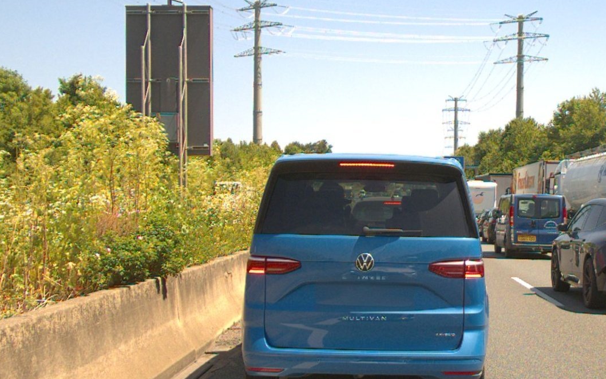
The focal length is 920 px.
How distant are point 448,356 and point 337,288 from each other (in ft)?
3.01

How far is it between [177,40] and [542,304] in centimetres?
680

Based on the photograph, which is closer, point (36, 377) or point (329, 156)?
point (36, 377)

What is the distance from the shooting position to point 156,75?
1388cm

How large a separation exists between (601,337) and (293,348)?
5450 mm

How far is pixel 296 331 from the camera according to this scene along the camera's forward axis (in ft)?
21.9

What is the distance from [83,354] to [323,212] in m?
1.91

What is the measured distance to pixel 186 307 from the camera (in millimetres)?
9685

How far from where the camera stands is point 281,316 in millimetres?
6692

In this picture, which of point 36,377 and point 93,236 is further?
point 93,236

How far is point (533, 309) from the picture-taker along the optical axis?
13.5 m

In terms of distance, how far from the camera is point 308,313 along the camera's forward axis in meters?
6.65

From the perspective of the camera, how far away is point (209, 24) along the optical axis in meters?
13.8

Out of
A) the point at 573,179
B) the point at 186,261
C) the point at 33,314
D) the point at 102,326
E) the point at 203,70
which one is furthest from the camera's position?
the point at 573,179

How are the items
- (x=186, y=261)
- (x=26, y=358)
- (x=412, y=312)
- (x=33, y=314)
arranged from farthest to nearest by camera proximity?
(x=186, y=261) → (x=412, y=312) → (x=33, y=314) → (x=26, y=358)

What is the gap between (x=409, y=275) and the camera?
6557 millimetres

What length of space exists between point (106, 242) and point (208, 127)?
590cm

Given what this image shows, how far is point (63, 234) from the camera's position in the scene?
24.4ft

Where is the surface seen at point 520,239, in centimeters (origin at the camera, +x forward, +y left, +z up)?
(2771, -663, -144)

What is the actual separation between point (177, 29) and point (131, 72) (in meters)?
0.89

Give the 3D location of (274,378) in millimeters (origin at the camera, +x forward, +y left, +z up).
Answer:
(6844, 205, -1325)

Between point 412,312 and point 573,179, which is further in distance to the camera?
point 573,179

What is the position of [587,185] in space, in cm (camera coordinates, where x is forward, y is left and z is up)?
(3480, -1096, 16)
